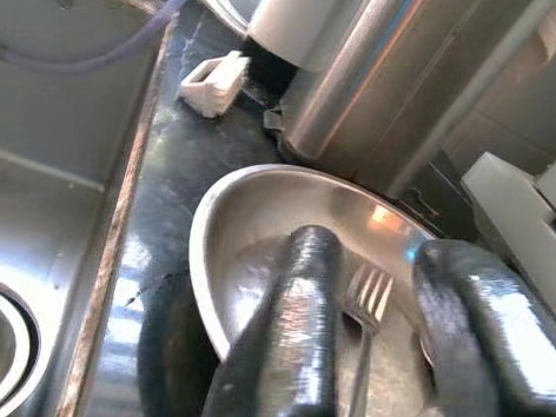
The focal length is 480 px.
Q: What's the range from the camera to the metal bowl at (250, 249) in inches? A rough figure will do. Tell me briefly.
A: 9 inches from the camera.
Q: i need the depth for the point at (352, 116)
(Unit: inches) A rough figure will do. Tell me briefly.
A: Approximately 13 inches.
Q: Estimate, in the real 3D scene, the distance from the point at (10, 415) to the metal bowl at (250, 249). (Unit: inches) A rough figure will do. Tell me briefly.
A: approx 9 inches
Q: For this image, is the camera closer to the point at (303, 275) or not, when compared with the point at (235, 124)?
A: Yep
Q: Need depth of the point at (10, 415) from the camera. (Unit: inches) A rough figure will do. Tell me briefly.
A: Depth: 13 inches.
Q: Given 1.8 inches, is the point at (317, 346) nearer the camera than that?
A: Nope
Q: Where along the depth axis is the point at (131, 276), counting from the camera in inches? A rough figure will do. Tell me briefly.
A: 8 inches, roughly.
